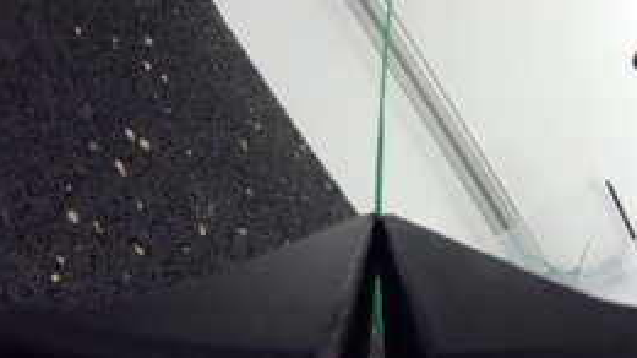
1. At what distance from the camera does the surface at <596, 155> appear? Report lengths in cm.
~74.4 cm.
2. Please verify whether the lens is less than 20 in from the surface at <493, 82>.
No.
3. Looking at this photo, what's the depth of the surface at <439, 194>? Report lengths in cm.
~64.4 cm.
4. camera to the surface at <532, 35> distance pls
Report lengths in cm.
~68.6 cm.
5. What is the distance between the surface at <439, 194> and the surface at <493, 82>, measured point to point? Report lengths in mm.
~198 mm.
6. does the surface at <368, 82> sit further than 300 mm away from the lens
Yes.
